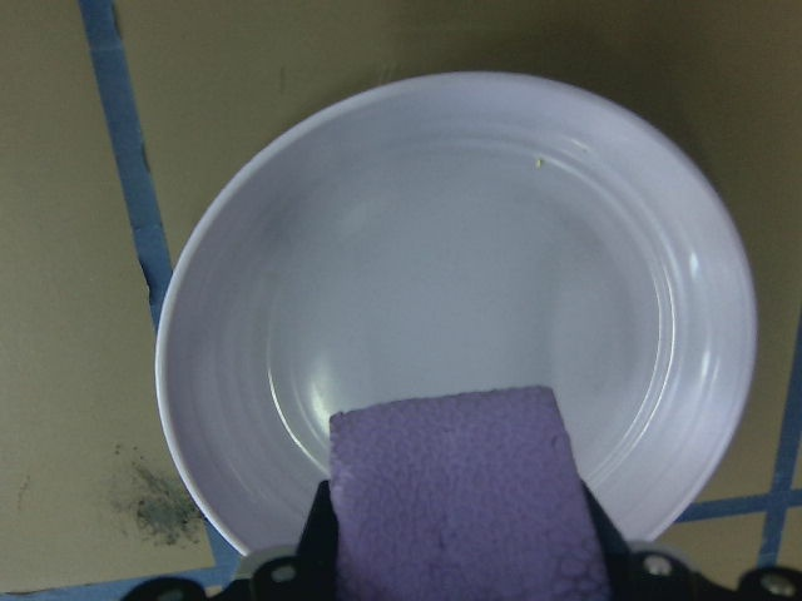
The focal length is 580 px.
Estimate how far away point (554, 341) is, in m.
0.215
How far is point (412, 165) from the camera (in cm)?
18.7
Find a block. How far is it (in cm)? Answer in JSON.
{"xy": [456, 490], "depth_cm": 12.2}
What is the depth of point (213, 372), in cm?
19.4
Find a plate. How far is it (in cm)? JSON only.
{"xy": [475, 251], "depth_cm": 20.1}
